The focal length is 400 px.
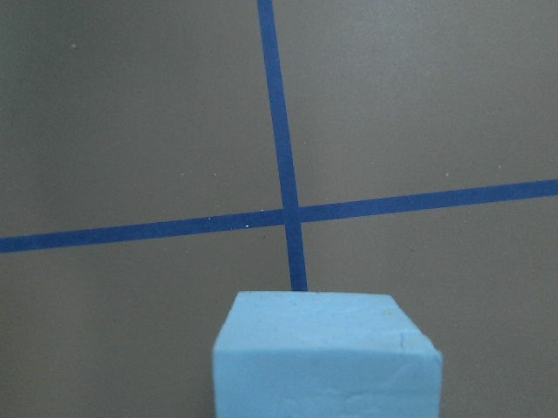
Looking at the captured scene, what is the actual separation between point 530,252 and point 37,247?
1.000 ft

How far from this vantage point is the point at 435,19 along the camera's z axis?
0.257 metres

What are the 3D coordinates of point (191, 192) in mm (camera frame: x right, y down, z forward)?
(-55, -9, 253)

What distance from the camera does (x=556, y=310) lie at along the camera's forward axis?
23.7cm

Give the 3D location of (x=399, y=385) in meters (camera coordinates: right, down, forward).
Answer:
(0.035, 0.052, 0.116)

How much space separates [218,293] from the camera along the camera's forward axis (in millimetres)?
247

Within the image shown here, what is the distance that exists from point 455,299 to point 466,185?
0.226 ft

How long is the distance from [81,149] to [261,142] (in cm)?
11.6

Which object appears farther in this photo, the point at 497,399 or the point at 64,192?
the point at 64,192

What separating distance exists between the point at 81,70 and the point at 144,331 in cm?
17.3

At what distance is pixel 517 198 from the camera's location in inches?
9.62

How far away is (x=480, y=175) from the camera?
9.71 inches

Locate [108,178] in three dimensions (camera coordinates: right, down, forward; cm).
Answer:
(-10.9, -1.8, 25.6)

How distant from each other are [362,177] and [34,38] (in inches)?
9.26

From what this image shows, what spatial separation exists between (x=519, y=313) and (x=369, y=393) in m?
0.170

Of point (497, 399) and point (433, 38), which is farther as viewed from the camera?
point (433, 38)

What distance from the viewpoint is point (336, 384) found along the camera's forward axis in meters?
0.115

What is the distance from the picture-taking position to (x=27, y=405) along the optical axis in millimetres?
245

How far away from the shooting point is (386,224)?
0.246 m

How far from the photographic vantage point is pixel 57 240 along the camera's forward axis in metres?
0.254
